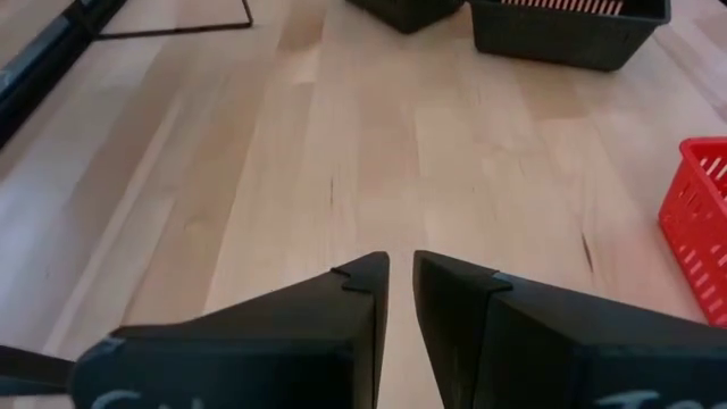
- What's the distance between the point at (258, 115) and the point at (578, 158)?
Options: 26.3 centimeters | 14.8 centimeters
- 26.3 centimeters
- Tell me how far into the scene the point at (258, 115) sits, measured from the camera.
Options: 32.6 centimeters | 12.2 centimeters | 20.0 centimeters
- 32.6 centimeters
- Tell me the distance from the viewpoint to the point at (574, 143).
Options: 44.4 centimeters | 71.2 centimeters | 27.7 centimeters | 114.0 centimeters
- 27.7 centimeters
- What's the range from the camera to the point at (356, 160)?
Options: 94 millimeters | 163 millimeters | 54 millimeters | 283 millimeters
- 283 millimeters
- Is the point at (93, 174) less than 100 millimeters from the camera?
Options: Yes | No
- No
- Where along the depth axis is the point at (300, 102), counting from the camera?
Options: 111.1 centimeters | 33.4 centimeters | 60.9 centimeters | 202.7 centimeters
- 33.4 centimeters
